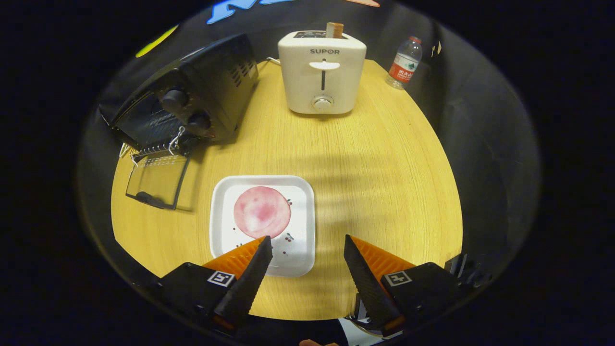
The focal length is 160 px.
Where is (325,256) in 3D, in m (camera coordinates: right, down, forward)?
(0.018, 0.120, 0.173)

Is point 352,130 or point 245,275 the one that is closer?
point 245,275

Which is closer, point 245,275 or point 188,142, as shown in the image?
point 245,275

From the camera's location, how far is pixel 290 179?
0.679 feet

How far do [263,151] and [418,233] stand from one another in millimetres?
285

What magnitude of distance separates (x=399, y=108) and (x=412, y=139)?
0.331 ft

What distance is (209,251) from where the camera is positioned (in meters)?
0.166

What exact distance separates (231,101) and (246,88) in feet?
0.249

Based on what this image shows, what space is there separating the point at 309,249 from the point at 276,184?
0.362 ft

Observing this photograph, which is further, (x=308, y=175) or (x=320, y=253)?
(x=308, y=175)

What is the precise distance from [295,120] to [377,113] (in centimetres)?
16.4

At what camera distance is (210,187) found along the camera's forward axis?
21.3cm

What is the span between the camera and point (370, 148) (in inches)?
9.25

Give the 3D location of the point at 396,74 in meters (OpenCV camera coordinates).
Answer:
(0.237, -0.323, 0.290)

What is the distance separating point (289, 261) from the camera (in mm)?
169

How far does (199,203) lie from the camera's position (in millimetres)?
200

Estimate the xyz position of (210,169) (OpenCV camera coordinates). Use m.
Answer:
(-0.177, -0.011, 0.227)

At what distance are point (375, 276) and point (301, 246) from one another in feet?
0.411

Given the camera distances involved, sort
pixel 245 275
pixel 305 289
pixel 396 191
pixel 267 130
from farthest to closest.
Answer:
pixel 267 130
pixel 396 191
pixel 305 289
pixel 245 275

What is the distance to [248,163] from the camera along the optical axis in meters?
0.230

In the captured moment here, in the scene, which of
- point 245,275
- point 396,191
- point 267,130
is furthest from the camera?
point 267,130

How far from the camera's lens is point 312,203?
19.3 cm

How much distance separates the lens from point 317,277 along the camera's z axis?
159 mm
